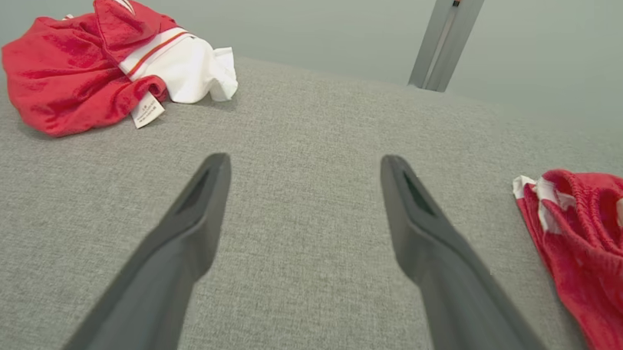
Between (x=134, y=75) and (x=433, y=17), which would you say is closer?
(x=134, y=75)

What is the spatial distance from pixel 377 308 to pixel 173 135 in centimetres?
19.4

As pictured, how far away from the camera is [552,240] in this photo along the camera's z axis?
0.247 meters

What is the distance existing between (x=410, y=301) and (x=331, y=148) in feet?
0.442

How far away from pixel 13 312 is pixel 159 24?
268mm

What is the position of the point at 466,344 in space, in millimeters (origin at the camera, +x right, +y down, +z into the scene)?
(26, 28, 65)

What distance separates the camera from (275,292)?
0.205 metres

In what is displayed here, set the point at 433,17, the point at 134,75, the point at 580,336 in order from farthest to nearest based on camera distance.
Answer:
the point at 433,17 > the point at 134,75 > the point at 580,336

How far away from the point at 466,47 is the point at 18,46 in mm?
688

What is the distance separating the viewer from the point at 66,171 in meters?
0.245

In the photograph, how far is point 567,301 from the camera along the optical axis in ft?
0.719

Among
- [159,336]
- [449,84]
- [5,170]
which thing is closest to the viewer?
[159,336]

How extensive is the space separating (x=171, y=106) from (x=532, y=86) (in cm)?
70.6

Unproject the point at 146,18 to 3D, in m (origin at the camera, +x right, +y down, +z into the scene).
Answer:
(-0.151, -0.143, 0.325)

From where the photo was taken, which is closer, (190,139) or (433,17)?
(190,139)

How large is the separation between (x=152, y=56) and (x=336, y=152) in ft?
0.623

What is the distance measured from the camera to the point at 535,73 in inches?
28.40

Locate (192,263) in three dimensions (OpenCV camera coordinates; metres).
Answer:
(-0.025, 0.018, 0.078)

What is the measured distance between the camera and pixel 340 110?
35.9cm

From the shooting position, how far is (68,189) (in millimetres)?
234

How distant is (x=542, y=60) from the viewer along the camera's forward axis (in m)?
0.703

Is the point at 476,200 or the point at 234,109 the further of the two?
the point at 234,109

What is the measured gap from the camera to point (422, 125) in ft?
1.193
